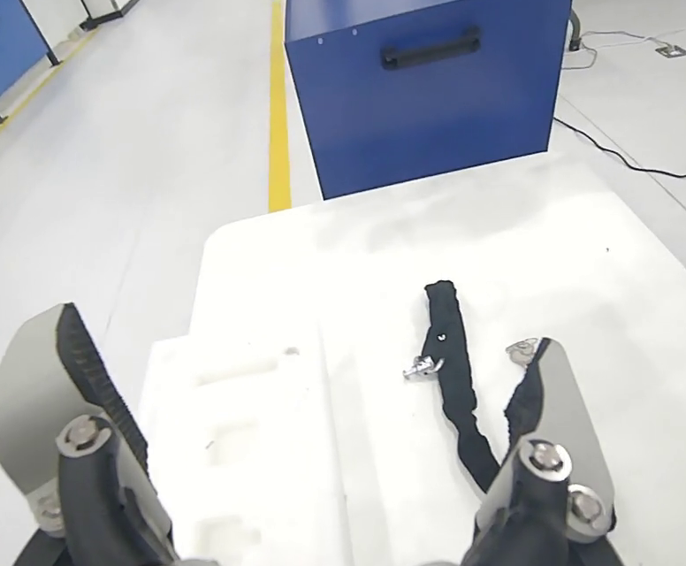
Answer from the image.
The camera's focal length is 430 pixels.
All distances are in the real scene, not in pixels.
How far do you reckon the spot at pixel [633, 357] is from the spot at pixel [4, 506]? 147.5 centimetres
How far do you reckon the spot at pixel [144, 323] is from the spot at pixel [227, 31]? 333.0 centimetres
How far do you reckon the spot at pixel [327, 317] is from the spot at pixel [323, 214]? 21.9 centimetres
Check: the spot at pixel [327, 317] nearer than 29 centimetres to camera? no
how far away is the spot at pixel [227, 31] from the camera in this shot 380.3 centimetres
